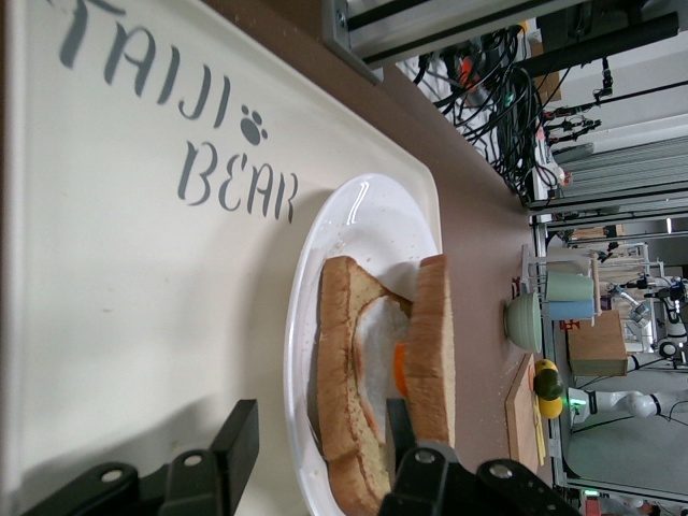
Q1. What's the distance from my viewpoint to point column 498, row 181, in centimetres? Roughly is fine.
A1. 91

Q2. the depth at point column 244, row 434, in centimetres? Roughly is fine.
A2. 14

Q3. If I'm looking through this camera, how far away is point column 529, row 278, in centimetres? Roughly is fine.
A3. 113

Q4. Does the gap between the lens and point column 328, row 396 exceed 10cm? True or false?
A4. true

